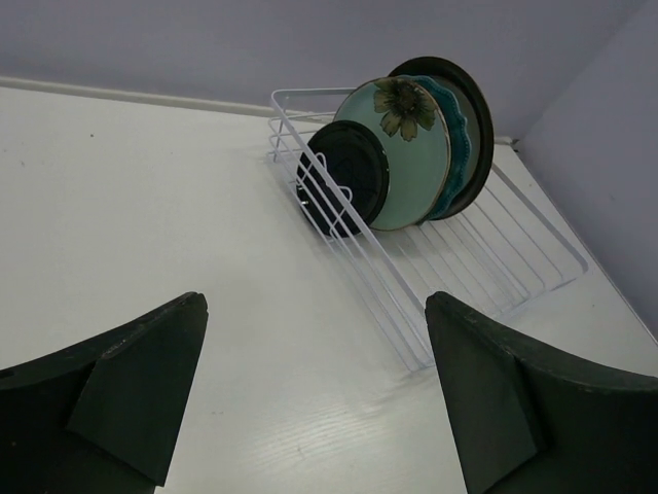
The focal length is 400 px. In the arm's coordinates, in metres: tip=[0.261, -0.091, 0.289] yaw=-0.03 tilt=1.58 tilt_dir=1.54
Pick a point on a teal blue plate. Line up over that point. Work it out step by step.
Teal blue plate: at (394, 107)
Going straight down, the gripper lands at: (218, 462)
Gap right in the image ≈ 0.133 m
Gap up in the image ≈ 0.385 m
Image right, in the arm's axes = (cos(yaw), sin(yaw)) = (cos(-0.03), sin(-0.03)) = (1.000, -0.030)
Image up, in the arm's axes = (-sin(yaw), cos(yaw)) = (0.030, 1.000)
Move = gap right × image right + gap up × image up = 0.133 × (1.000, -0.030) + 0.385 × (0.030, 1.000) = (0.145, 0.381) m
Goal = tip + move = (0.261, -0.091) + (0.145, 0.381) = (0.406, 0.290) m
Distance to move = √(0.145² + 0.381²) = 0.408 m
Lined up before moving (within 0.02 m)? 0.408 ≥ 0.02, so no
